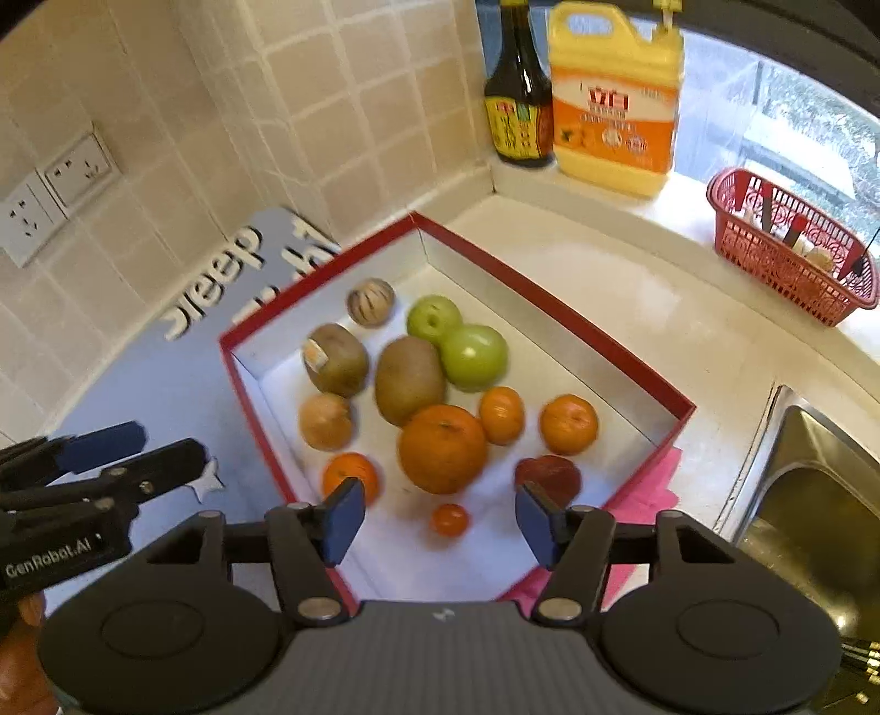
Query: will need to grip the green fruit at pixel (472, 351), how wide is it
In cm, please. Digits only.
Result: 4.8
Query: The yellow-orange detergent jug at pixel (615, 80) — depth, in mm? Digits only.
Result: 297
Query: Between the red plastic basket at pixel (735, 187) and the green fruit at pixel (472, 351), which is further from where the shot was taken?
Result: red plastic basket
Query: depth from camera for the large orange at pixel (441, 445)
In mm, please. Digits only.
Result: 244
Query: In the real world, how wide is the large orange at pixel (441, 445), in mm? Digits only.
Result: 57
